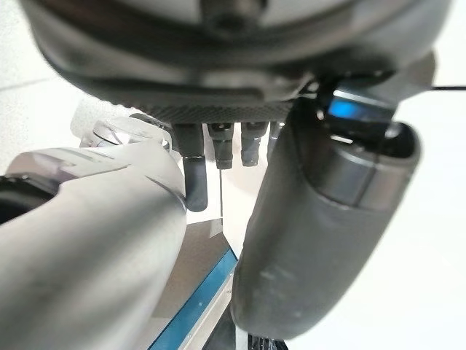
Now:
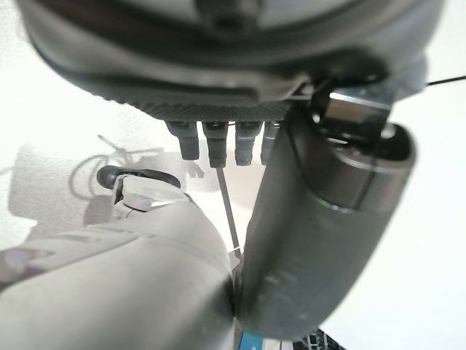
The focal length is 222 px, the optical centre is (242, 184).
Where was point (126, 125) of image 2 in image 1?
hidden
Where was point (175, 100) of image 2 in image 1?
on the gripper
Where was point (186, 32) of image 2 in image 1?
on the gripper
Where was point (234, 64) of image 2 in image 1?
on the gripper
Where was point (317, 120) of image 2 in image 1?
on the gripper
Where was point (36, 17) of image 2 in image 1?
on the gripper
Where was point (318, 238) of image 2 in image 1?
on the gripper
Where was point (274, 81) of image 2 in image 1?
on the gripper
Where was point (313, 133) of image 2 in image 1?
on the gripper
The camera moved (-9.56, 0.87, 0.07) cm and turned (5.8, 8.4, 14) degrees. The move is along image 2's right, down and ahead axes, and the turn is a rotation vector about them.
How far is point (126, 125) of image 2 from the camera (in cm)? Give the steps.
Match in image 1: hidden, so can't triangulate
Estimated depth ≈ 59.0 cm
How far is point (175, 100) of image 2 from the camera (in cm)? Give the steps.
Match in image 1: it moves with the camera, so can't triangulate
Estimated depth ≈ 6.4 cm
